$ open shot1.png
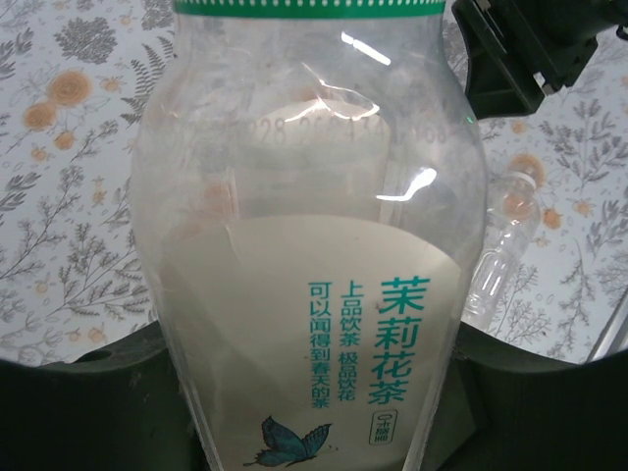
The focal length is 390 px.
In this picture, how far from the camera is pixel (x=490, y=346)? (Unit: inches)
3.1

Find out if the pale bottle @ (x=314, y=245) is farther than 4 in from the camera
No

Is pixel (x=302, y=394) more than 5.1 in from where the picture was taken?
No

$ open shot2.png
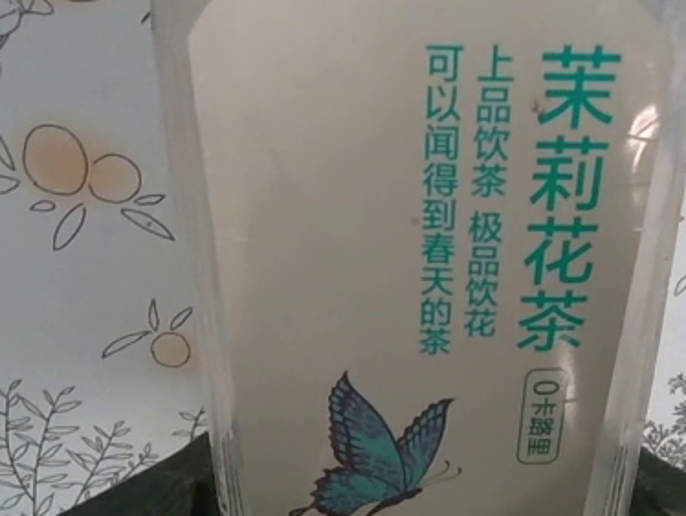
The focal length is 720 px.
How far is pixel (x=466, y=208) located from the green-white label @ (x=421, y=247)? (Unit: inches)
0.2

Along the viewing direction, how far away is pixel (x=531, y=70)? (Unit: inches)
2.5

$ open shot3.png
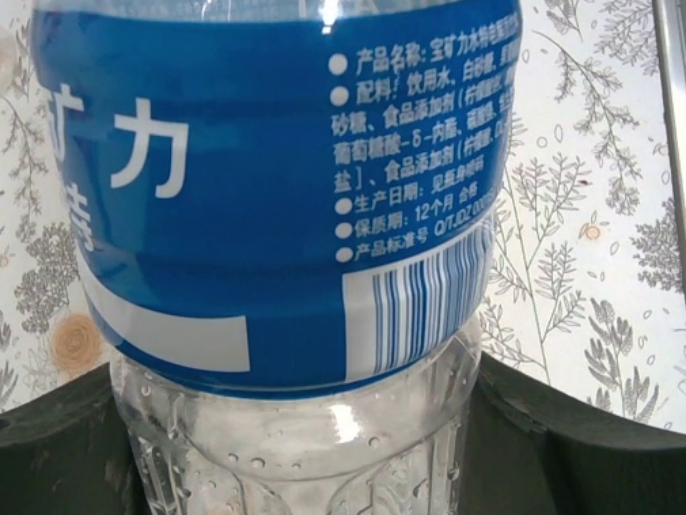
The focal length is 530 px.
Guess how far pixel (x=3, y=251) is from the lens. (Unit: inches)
15.0

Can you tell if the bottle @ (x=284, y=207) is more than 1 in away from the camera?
Yes

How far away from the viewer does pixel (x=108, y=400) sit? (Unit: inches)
3.4

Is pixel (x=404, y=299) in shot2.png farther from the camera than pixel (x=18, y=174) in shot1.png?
No

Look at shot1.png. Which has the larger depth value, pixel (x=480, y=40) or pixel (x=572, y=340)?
pixel (x=572, y=340)

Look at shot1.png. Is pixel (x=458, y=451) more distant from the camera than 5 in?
No

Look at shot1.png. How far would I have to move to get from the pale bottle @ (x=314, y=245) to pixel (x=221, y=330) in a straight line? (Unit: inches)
0.9

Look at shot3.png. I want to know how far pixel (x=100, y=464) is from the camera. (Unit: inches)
3.1

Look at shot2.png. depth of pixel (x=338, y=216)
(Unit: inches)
2.8

